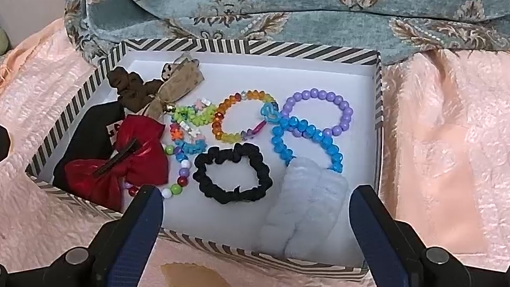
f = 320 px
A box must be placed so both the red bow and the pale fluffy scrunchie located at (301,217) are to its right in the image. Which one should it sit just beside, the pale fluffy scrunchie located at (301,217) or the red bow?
The red bow.

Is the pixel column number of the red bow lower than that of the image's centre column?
Yes.

